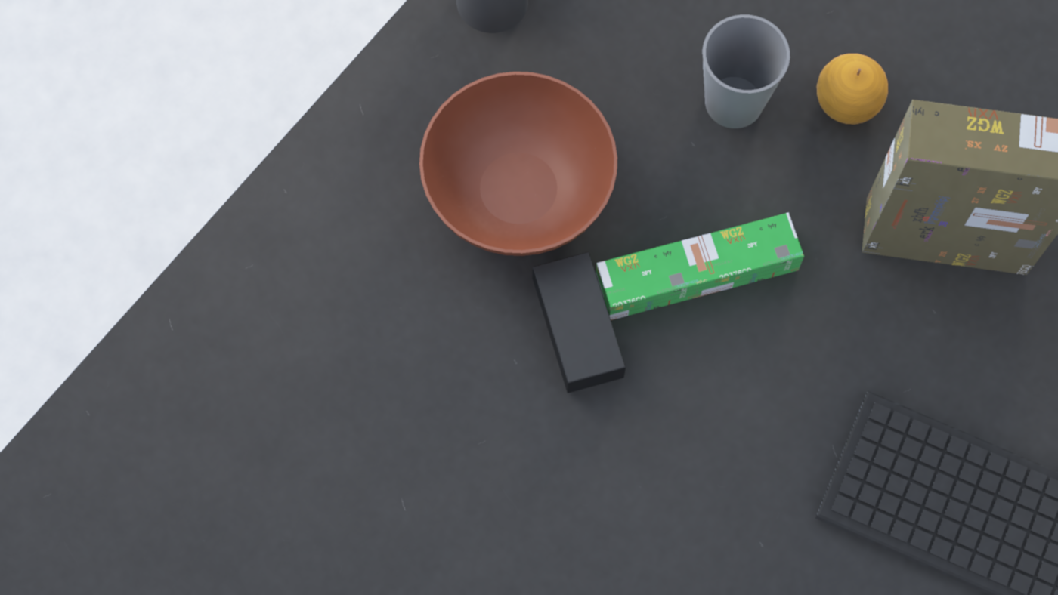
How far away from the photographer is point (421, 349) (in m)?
1.719

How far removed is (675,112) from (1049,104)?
37.0 centimetres

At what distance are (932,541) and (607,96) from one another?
1.751 ft

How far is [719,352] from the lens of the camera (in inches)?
67.67

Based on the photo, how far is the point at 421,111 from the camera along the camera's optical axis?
1.801 m

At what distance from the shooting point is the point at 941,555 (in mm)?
1638

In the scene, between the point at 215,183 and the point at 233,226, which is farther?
the point at 215,183

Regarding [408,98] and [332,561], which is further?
[408,98]

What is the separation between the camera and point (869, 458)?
1.668 m

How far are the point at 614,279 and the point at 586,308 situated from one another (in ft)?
0.126

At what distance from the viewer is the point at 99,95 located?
2.851 meters

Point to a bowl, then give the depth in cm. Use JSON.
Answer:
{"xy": [518, 163], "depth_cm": 177.8}

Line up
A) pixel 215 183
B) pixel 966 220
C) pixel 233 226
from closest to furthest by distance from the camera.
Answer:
pixel 966 220 < pixel 233 226 < pixel 215 183

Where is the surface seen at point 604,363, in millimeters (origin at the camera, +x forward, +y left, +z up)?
(1678, -70, -61)

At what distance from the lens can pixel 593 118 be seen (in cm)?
173.7

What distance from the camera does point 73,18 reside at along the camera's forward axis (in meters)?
2.896

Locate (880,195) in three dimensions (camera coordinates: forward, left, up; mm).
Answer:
(1681, -323, 94)

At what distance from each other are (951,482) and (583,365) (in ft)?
1.150
